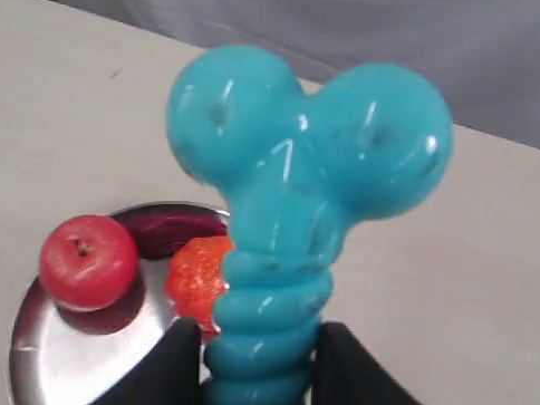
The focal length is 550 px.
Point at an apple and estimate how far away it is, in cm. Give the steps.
Position in the image: (87, 262)
Endpoints: (39, 263), (137, 263)
Apparent size = 137 - 39 = 98 px
Actual size ≈ 7.9 cm
Depth = focal length * actual size / apparent size = 550 * 7.9 / 98 = 44.3 cm
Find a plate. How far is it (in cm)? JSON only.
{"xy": [76, 363], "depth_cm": 47.8}
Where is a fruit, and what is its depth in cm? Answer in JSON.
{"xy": [196, 280], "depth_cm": 45.7}
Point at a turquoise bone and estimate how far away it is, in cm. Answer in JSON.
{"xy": [275, 289], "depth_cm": 11.0}
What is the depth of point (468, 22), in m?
0.97
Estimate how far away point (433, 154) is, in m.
0.11
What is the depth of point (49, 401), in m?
0.46
